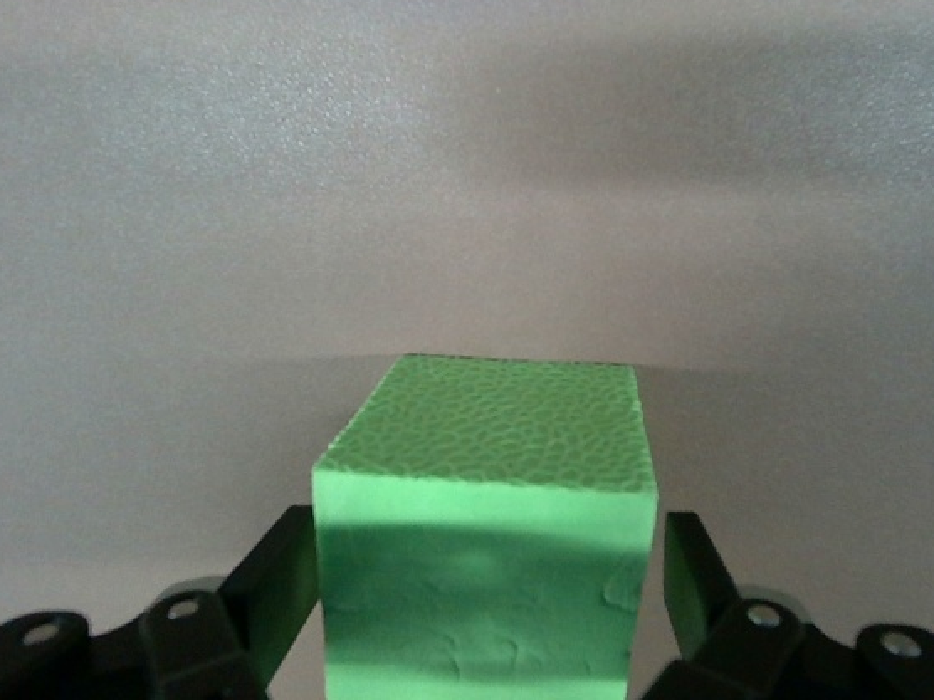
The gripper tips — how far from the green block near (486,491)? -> About 5.8cm.
